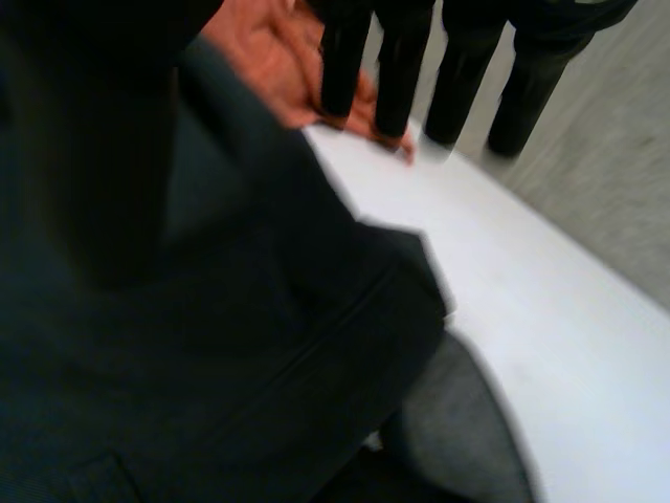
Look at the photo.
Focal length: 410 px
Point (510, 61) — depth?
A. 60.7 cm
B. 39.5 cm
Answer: A
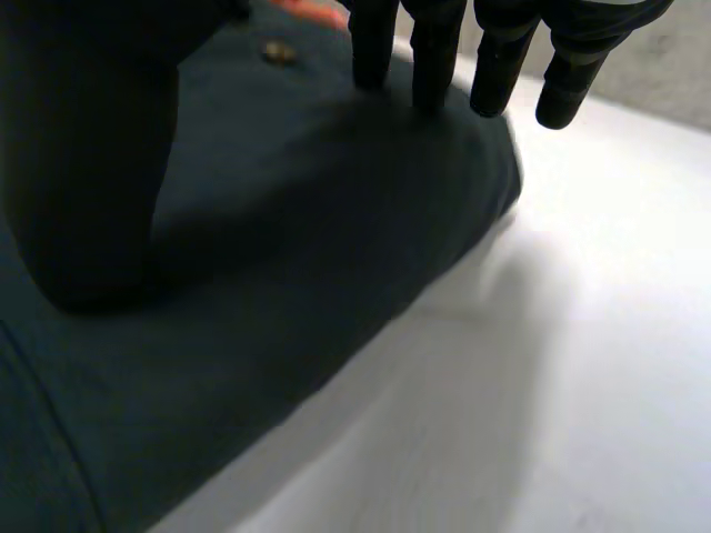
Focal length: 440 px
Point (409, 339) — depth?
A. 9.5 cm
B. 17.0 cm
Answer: B
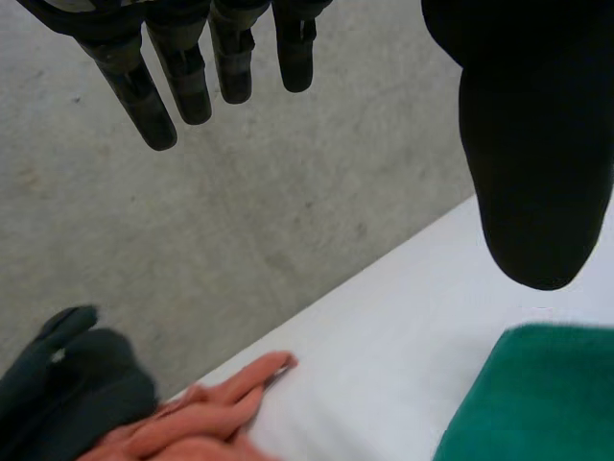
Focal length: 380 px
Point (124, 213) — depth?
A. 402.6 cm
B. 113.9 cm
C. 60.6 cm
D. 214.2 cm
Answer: C
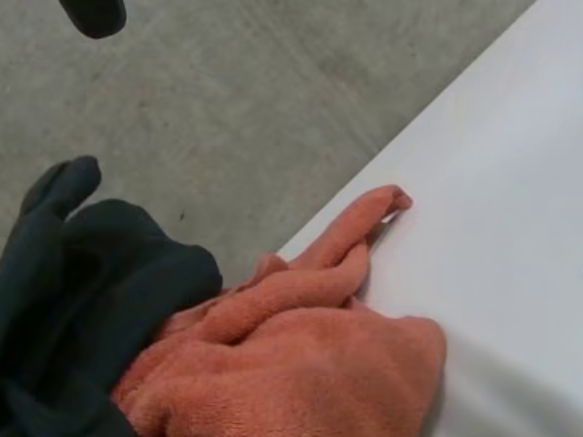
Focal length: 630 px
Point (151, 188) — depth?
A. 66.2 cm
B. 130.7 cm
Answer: A
